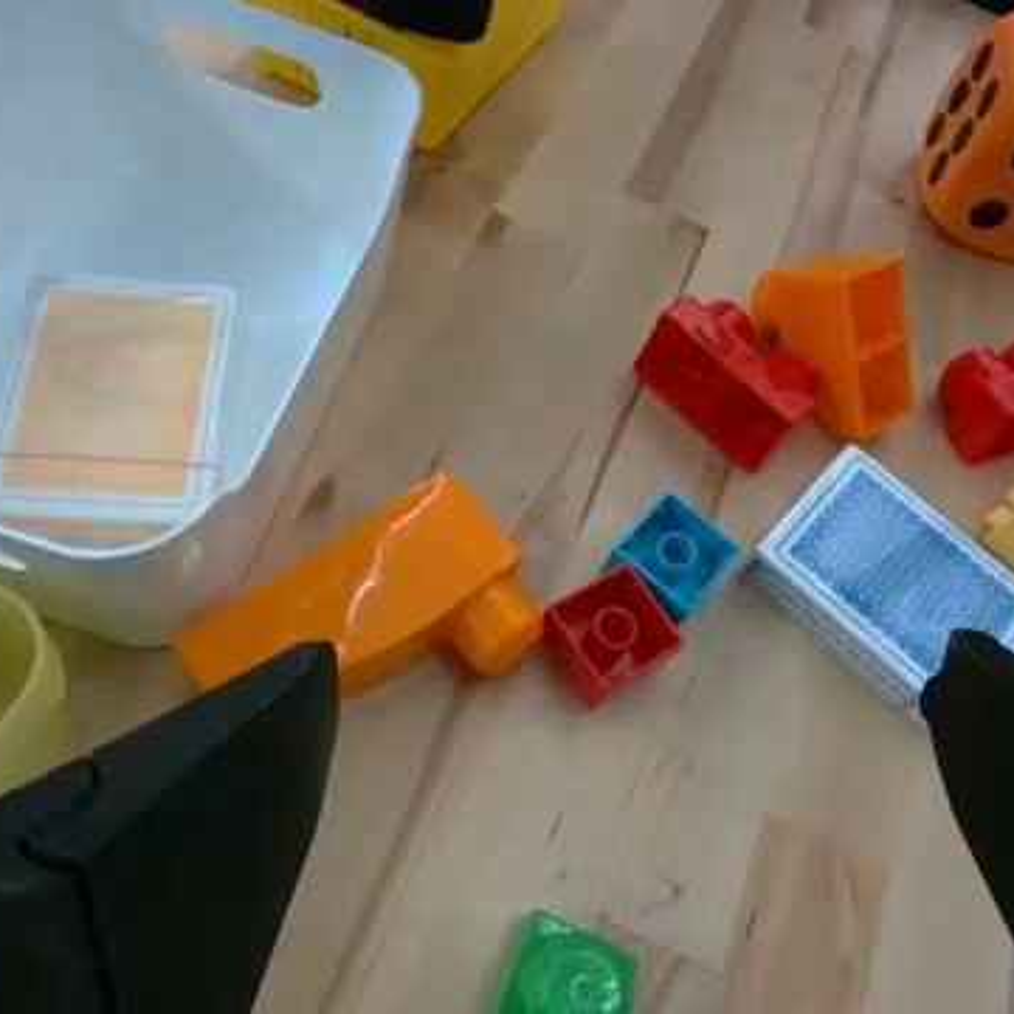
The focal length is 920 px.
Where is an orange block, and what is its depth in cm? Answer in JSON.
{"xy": [359, 590], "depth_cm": 26.3}
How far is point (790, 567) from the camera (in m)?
0.308
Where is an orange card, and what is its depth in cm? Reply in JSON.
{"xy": [105, 395], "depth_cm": 28.2}
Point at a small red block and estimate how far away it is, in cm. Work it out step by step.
Pixel: (609, 632)
Edges: (555, 667), (657, 602)
Size in pixels = √((657 − 555)² + (667 − 602)²) = 121 px
Real size ≈ 3.8 cm
Depth = focal length × real size ÷ size in pixels = 920 × 3.8 ÷ 121 = 28.9 cm
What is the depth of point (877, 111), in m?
0.474
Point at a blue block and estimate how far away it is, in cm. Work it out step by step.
Pixel: (671, 550)
Edges: (634, 526), (712, 591)
Size in pixels = √((712 − 634)² + (591 − 526)²) = 102 px
Real size ≈ 3.3 cm
Depth = focal length × real size ÷ size in pixels = 920 × 3.3 ÷ 102 = 29.8 cm
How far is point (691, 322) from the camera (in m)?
0.331
